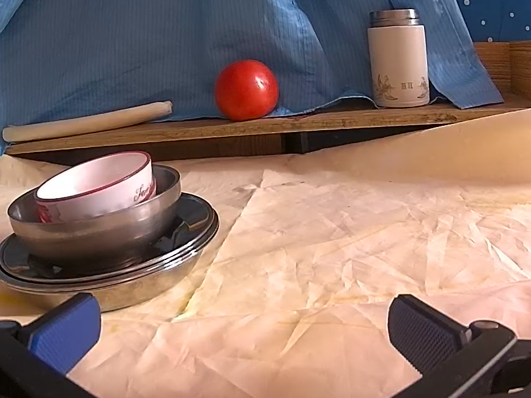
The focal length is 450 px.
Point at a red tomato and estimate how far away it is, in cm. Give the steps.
Pixel: (246, 91)
Edges: (214, 96), (277, 83)
Size in the image = √((277 - 214)² + (96 - 83)²) = 64 px
Physical size ≈ 7.1 cm
Depth = focal length · physical size / size in the image = 450 · 7.1 / 64 = 49.9 cm
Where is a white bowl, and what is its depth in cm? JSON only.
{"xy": [95, 198], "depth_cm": 26.6}
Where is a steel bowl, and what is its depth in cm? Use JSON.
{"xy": [115, 239], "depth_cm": 26.2}
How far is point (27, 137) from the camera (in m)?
0.547
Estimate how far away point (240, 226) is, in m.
0.364
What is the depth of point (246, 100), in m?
0.477
